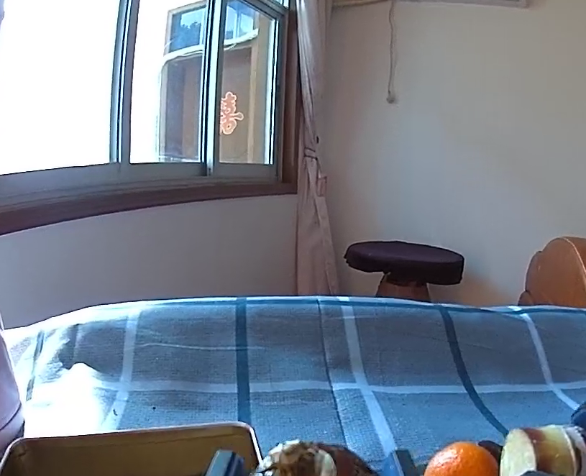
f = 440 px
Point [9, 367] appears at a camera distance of 30.0 cm.
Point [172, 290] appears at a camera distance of 159.6 cm.
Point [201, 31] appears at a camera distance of 177.7 cm.
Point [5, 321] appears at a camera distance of 94.6 cm.
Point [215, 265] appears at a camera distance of 184.1 cm.
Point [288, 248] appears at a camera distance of 245.9 cm.
